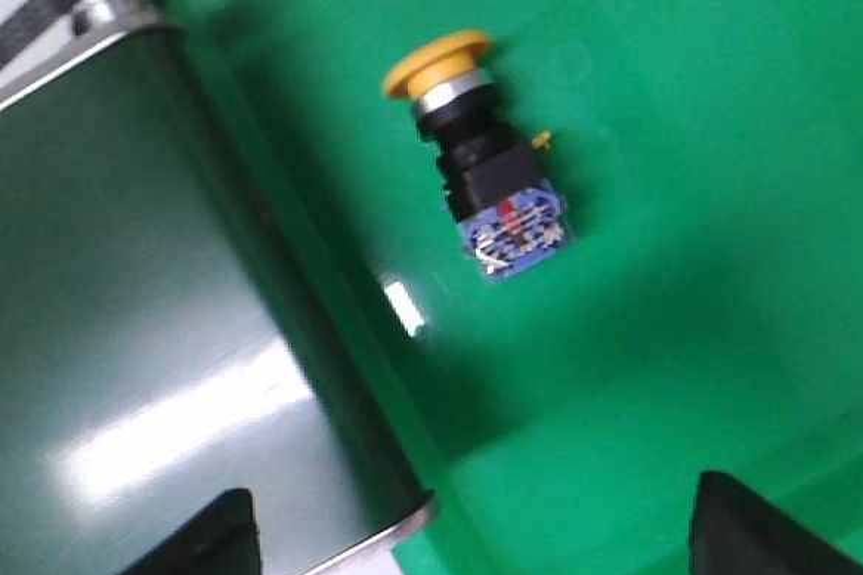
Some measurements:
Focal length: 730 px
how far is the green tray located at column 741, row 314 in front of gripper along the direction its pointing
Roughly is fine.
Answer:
15 centimeters.
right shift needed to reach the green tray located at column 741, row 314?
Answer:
yep
